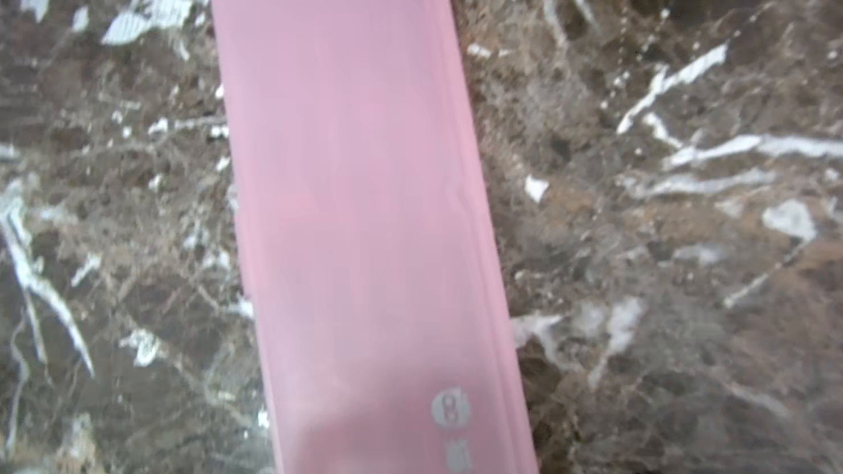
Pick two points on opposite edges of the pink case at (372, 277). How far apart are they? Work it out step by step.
Physical size ≈ 8.1 cm
Edges: (251, 298), (496, 257)
Size in the image = √((496 − 251)² + (298 − 257)²) = 248 px
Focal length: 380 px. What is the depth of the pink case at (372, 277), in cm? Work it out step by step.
Depth = focal length × physical size ÷ size in the image = 380 × 8.1 ÷ 248 = 12.4 cm
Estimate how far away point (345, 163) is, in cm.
12.4
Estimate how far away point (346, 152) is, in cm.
12.5
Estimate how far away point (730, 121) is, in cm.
11.4
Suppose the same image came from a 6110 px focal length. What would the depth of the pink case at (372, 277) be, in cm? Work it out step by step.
Depth = focal length × physical size ÷ size in the image = 6110 × 8.1 ÷ 248 = 199.6 cm
